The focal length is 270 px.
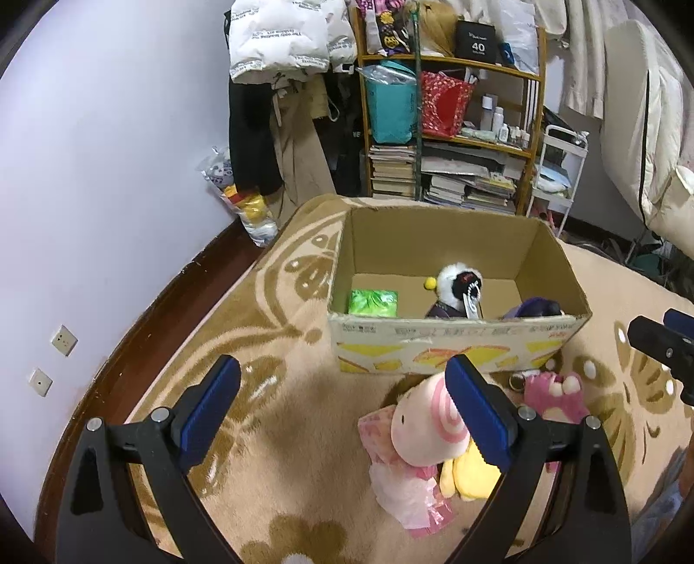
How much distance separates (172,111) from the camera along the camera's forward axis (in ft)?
2.302

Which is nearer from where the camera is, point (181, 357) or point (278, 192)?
point (181, 357)

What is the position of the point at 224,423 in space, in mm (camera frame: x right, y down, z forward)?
(-134, 158, 251)

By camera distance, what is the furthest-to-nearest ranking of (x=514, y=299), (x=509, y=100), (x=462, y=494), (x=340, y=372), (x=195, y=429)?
1. (x=509, y=100)
2. (x=514, y=299)
3. (x=340, y=372)
4. (x=462, y=494)
5. (x=195, y=429)

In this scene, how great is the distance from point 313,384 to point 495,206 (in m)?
1.092

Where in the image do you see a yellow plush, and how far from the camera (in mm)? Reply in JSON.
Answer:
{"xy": [470, 475], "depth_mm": 157}

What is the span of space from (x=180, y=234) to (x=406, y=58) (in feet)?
3.645

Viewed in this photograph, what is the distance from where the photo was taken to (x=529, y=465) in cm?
4.3

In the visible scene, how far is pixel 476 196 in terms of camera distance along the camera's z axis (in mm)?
1001

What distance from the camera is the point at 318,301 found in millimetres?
357

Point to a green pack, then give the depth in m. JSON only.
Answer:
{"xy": [374, 302], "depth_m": 0.286}

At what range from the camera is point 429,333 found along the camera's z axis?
193mm

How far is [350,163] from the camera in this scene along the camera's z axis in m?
1.082

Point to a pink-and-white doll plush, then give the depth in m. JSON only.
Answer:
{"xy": [423, 427], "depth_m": 0.172}

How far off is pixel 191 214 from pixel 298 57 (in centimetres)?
75.3

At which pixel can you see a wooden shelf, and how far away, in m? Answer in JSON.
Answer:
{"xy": [477, 143], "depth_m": 0.824}

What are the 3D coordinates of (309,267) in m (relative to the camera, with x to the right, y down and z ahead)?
(-0.052, -0.024, 0.412)

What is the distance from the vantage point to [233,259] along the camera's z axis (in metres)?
1.209

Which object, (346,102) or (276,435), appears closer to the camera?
(276,435)

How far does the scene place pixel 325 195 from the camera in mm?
687

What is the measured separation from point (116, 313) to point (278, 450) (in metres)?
0.943

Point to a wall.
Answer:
[108, 173]

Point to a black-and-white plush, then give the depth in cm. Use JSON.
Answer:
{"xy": [456, 284], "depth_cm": 29.5}
